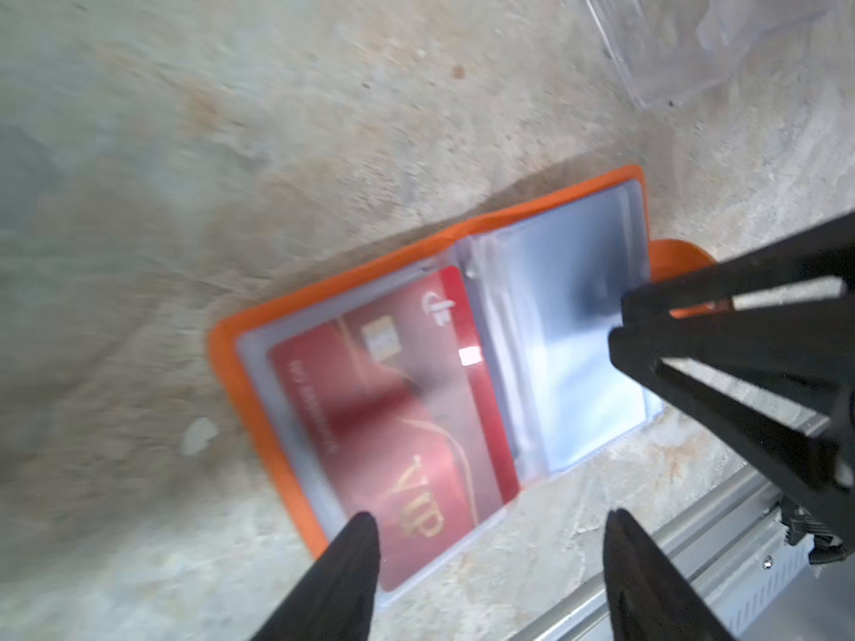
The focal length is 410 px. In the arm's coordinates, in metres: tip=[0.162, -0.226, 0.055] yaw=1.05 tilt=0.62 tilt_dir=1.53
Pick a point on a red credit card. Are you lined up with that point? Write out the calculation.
Red credit card: pixel (385, 377)
Where the gripper would land if lowered straight down: (418, 452)
Gap right in the picture: about -0.008 m
Gap up in the picture: about 0.024 m
Picture right, in the arm's axes = (cos(yaw), sin(yaw)) = (cos(1.05), sin(1.05)) = (0.498, 0.867)
Picture up, in the arm's axes = (-sin(yaw), cos(yaw)) = (-0.867, 0.498)
Move = gap right * picture right + gap up * picture up = -0.008 * (0.498, 0.867) + 0.024 * (-0.867, 0.498) = (-0.025, 0.005) m
Target = tip + move = (0.162, -0.226) + (-0.025, 0.005) = (0.137, -0.221) m
Length of the move = sqrt((-0.025)^2 + 0.005^2) = 0.025 m
Lined up (within 0.02 m)? 0.025 >= 0.02, so no
